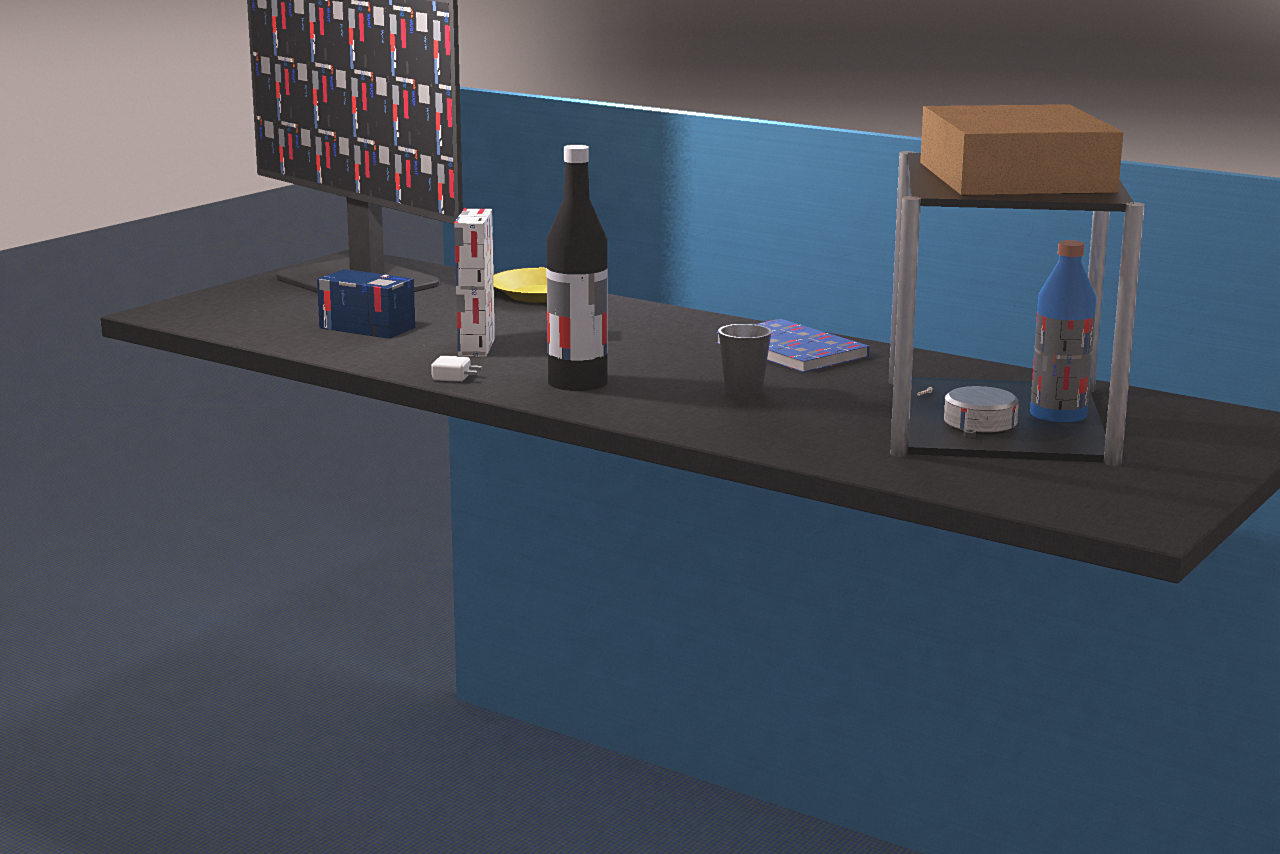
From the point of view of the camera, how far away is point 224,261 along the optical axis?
698.5 cm

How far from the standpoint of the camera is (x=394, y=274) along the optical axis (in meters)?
2.942

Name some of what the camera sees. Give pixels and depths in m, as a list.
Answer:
- cup (744, 358): 2.366 m
- box (474, 282): 2.522 m

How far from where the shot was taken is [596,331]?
2.396 metres

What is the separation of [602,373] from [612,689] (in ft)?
3.683

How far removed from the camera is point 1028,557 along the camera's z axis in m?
2.869

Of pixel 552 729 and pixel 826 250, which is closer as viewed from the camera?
pixel 826 250

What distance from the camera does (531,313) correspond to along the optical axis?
276.6 cm

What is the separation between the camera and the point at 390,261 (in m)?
3.065

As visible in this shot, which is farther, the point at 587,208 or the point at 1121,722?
the point at 1121,722

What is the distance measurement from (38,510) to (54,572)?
40.8 cm

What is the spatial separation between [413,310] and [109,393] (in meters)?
3.029

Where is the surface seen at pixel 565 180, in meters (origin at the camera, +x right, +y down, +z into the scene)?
(-0.091, -0.303, 2.358)

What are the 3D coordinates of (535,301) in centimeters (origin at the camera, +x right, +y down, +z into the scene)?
(-15.3, -18.4, 282.0)

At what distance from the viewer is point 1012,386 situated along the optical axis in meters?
2.407

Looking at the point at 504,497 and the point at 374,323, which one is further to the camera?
the point at 504,497

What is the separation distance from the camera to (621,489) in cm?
327.9

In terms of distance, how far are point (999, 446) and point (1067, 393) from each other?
0.440 ft
